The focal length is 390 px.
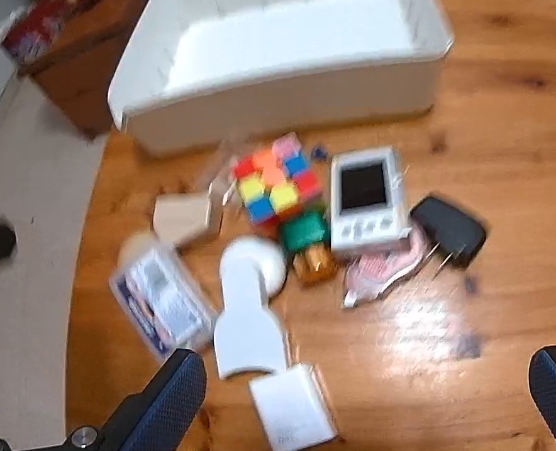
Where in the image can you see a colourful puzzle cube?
(275, 185)

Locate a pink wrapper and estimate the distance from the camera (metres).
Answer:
(382, 267), 0.267 metres

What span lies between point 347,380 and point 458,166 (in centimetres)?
19.8

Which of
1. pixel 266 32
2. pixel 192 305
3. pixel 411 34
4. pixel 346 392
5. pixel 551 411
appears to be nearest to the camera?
pixel 551 411

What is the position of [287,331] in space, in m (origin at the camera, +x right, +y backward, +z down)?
(0.006, -0.285, 0.079)

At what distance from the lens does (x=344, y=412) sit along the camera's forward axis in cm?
24.9

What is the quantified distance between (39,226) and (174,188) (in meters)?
1.329

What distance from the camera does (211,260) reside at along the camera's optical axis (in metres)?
0.327

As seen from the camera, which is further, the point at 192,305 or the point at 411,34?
the point at 411,34

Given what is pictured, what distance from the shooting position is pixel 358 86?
0.966 ft

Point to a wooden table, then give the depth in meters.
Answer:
[552, 235], 0.254 meters

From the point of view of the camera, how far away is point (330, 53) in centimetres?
39.1

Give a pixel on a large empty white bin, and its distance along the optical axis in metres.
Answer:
(288, 47), 0.411 metres

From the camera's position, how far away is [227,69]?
0.420 meters

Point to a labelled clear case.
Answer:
(162, 298)

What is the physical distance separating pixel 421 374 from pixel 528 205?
164 mm

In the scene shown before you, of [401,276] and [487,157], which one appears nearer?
[401,276]

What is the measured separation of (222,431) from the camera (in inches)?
10.50

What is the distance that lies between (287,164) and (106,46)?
104.9cm

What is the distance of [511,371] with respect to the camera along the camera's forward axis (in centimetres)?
22.6

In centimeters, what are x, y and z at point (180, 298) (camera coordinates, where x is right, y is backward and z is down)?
(-7.4, -27.8, 5.2)

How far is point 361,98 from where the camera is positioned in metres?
0.310

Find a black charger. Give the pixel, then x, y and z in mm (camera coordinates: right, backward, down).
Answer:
[448,229], at (121, -258, 3)
